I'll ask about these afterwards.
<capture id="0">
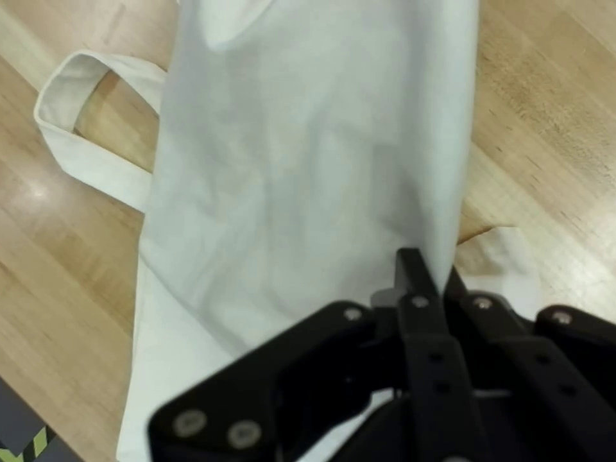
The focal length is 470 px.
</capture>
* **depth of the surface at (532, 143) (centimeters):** 25
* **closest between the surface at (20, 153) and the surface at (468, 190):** surface at (468, 190)
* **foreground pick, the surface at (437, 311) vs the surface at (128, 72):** surface at (437, 311)
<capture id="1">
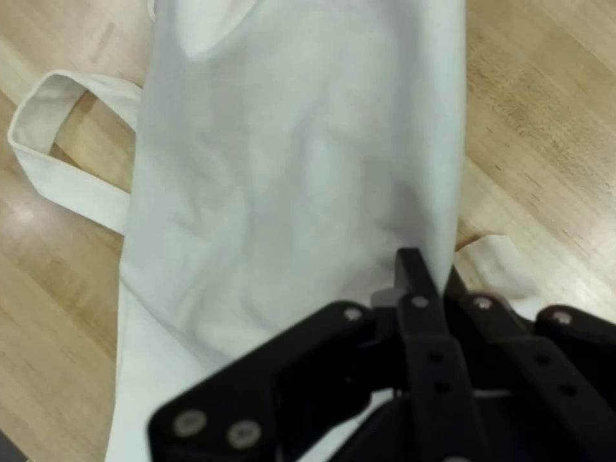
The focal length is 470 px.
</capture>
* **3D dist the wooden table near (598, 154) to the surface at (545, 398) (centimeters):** 20
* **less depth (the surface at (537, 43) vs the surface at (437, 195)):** surface at (437, 195)
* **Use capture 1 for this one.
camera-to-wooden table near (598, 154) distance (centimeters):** 23
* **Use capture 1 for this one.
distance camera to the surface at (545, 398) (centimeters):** 8
